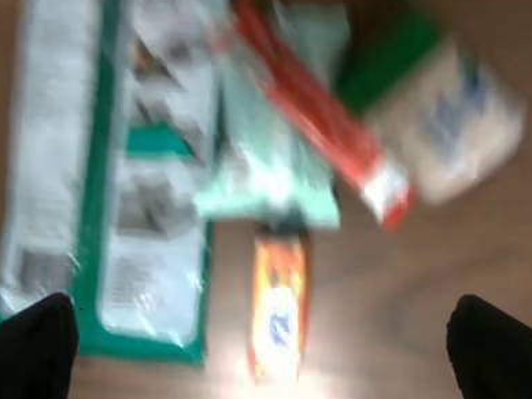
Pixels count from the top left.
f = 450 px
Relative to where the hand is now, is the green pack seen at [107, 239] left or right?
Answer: In the photo, the green pack seen at [107, 239] is found to the left of the gripper.
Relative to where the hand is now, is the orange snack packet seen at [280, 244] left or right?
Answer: In the photo, the orange snack packet seen at [280, 244] is found to the right of the gripper.
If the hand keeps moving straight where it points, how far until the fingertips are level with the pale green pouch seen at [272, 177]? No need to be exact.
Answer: In the gripper's forward direction, the gap from the tips to the pale green pouch seen at [272, 177] measures 16 cm.
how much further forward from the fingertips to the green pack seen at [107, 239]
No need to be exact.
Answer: Measured along the approach axis, the fingertips are short of the green pack seen at [107, 239] by 16 cm.
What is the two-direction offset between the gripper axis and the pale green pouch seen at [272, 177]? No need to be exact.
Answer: The sideways and vertical offset from the gripper's axis to the pale green pouch seen at [272, 177] is 1 cm right and 5 cm down.
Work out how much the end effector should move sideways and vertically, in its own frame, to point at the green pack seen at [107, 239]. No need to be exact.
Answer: Aligning the claw with the green pack seen at [107, 239] in the tool frame takes 9 cm left and 9 cm down.
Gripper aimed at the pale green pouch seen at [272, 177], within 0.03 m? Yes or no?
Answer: no
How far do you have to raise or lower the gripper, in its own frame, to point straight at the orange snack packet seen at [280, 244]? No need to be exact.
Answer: For the arm to point straight at the orange snack packet seen at [280, 244], its up/down shift in the gripper's own frame is 7 cm down.
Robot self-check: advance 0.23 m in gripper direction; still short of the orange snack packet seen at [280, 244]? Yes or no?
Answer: no
